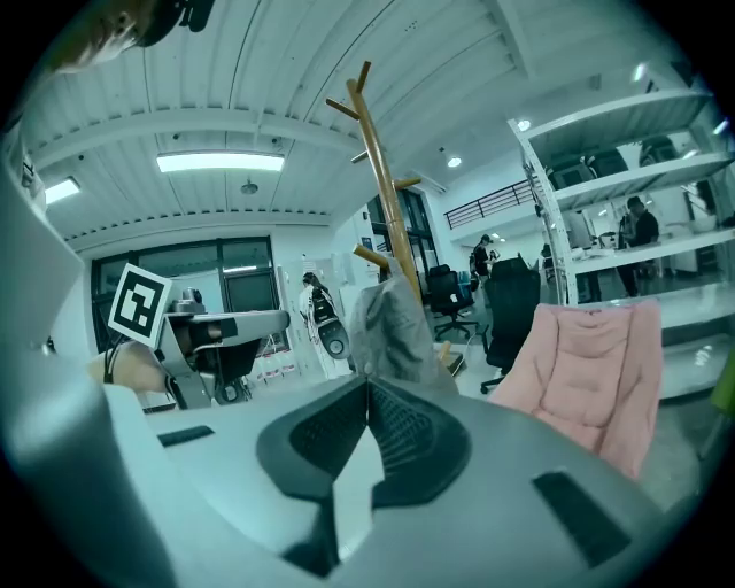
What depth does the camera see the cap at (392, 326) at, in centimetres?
24.3 cm

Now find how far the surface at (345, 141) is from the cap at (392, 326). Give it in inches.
80.4 in

